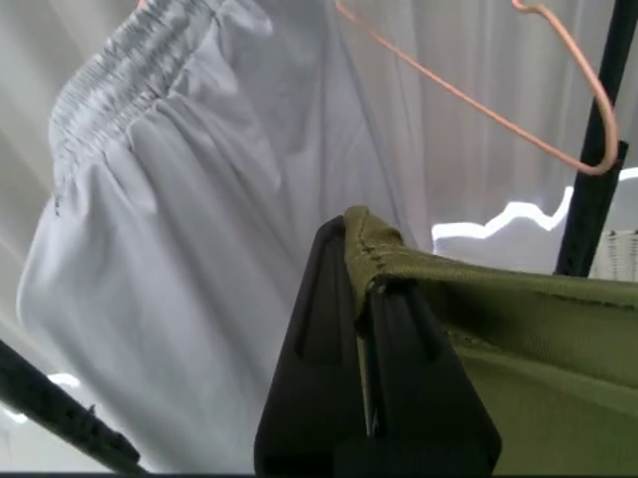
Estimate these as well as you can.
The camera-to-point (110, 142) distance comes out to 26.2 cm.
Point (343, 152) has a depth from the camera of 52.3 cm.
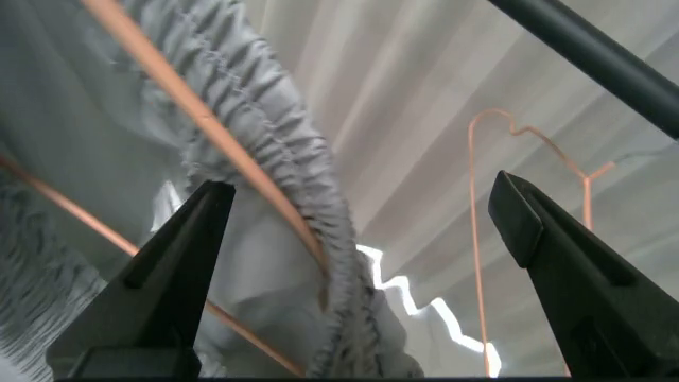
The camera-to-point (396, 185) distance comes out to 117.5 cm.
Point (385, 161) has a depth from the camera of 116.1 cm.
